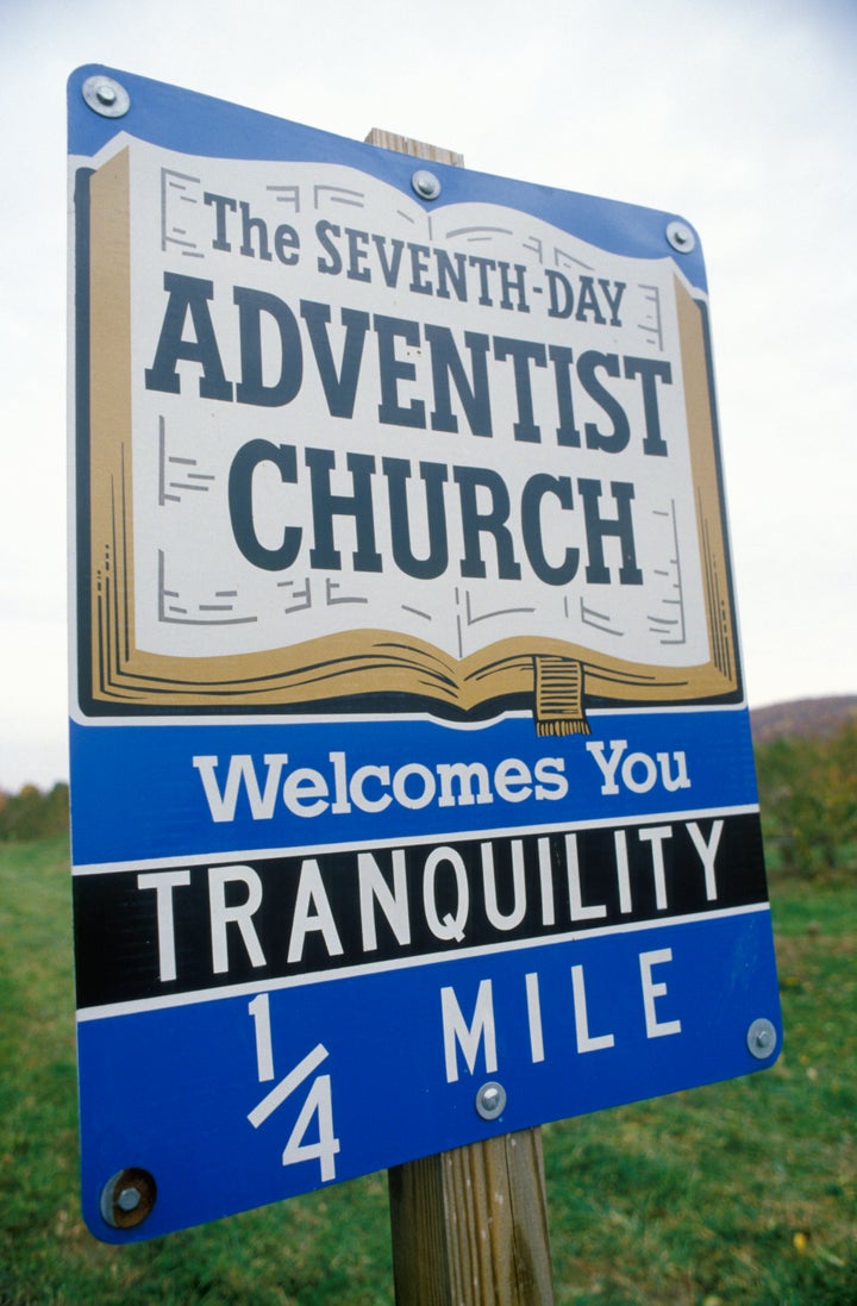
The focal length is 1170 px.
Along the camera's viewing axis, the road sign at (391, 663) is 83.5 centimeters out.
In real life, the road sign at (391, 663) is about 72.0 centimeters long.
